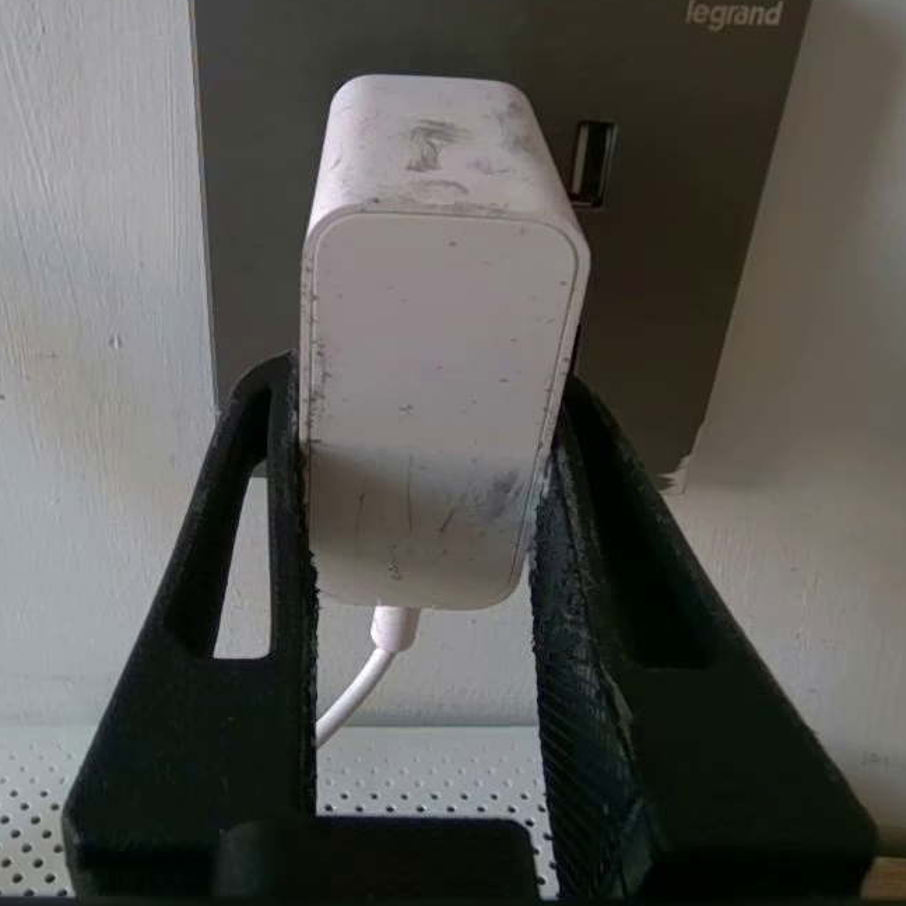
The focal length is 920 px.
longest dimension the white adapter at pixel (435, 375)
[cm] The actual length of the white adapter at pixel (435, 375) is close to 7 centimeters.
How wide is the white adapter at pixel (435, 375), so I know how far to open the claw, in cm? To grasp the white adapter at pixel (435, 375), the gripper must open about 3 centimeters.
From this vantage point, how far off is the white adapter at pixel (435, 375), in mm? In camera coordinates, the white adapter at pixel (435, 375) has a depth of 109 millimeters.
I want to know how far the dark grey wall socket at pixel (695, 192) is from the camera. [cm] Seen from the camera, the dark grey wall socket at pixel (695, 192) lies at a depth of 15 centimeters.
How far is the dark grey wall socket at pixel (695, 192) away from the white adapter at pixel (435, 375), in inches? The vector from the dark grey wall socket at pixel (695, 192) to the white adapter at pixel (435, 375) has a length of 3 inches.
